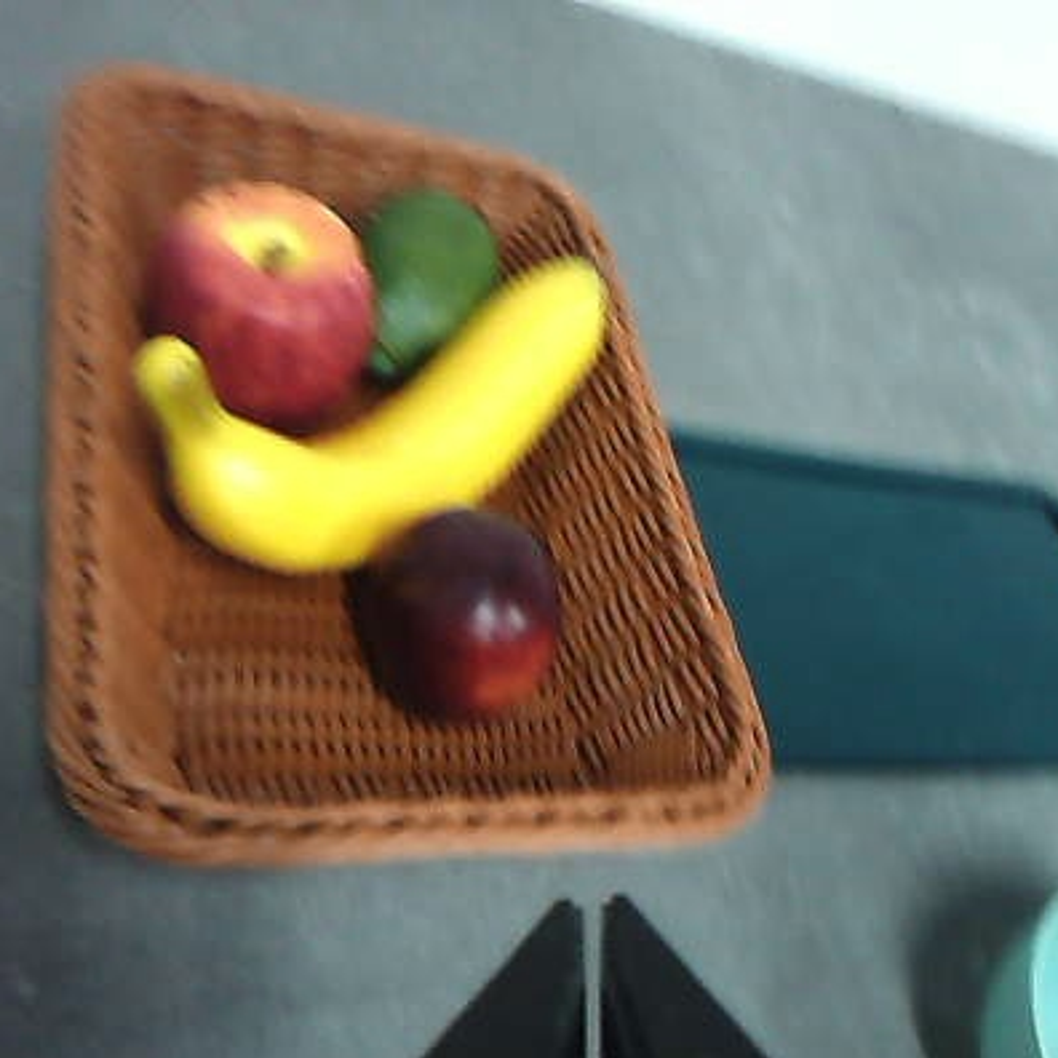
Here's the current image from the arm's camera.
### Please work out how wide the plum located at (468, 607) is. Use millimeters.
Approx. 63mm.

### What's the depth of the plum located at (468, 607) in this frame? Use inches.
Approx. 13.4in.

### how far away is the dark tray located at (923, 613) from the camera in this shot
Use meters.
Approx. 0.525m.

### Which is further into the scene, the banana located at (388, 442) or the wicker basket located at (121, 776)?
The banana.

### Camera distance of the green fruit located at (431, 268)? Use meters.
Approx. 0.416m.

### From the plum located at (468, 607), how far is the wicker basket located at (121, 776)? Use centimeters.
Approx. 10.5cm.

